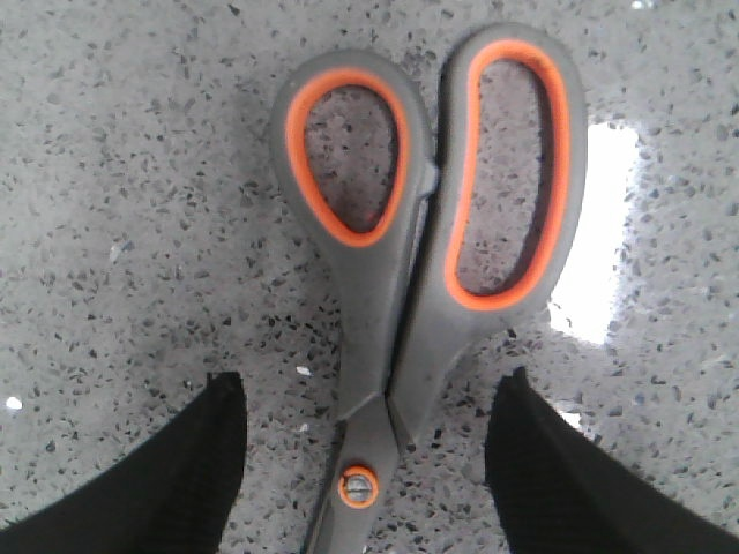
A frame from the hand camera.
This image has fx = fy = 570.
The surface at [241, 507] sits 163 millimeters from the camera.
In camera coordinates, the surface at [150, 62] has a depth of 157 millimeters.
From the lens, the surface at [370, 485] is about 149 millimeters away.
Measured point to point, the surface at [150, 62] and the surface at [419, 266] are 92 millimeters apart.
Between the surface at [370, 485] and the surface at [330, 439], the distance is 17 millimeters.
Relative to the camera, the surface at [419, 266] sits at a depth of 144 millimeters.
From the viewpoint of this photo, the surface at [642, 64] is 141 millimeters away.
